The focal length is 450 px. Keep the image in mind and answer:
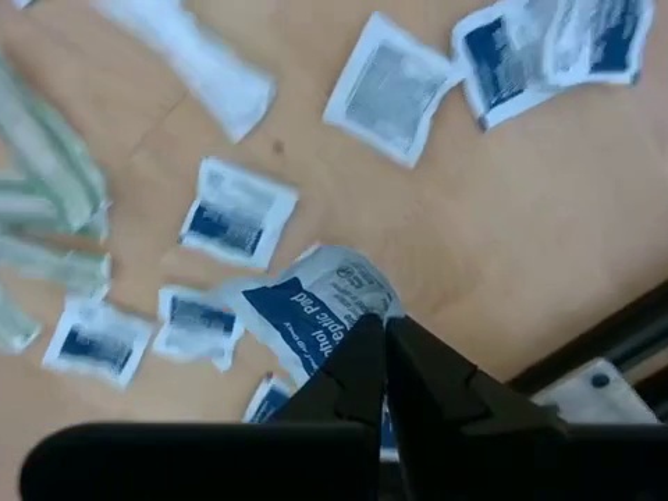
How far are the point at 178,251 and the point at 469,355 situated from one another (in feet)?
0.572

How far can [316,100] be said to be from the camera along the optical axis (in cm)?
20.5

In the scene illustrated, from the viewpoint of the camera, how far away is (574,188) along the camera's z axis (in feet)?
0.727

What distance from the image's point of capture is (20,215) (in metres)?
0.225

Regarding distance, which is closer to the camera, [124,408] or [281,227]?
[281,227]

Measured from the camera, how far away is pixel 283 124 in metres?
0.210

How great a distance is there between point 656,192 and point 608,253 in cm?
3.7

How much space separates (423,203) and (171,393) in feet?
0.621

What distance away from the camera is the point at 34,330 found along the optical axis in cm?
25.5

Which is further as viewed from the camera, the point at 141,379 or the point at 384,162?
the point at 141,379

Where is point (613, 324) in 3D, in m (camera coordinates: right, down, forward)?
(0.155, 0.041, 0.248)

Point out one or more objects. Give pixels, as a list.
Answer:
- blue-printed sachet (312, 302)

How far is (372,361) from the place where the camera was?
77 mm

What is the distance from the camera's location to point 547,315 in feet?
0.827

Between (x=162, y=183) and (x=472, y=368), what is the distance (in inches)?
7.47

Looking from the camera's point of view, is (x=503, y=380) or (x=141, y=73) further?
(x=503, y=380)

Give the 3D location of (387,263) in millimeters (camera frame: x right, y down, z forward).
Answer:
(28, 7, 239)

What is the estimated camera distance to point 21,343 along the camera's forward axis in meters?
0.256
